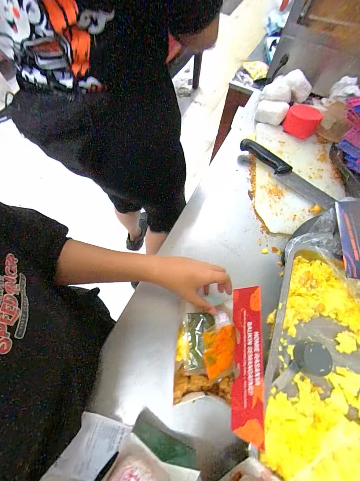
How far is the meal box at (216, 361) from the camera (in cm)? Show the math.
Endpoints: (257, 286), (257, 449)
Actual span ≈ 25.2 cm
Span in pixels = 449 - 286 = 163 px
Focal length ≈ 210 px
Distance from the camera = focal length * actual span / span in pixels = 210 * 25.2 / 163 = 32.5 cm
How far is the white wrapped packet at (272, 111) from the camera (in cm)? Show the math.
Endpoints: (256, 108), (286, 115)
Actual span ≈ 9.1 cm
Span in pixels = sqrt((286 - 256)^2 + (115 - 108)^2) = 31 px
Distance from the camera = focal length * actual span / span in pixels = 210 * 9.1 / 31 = 61.6 cm
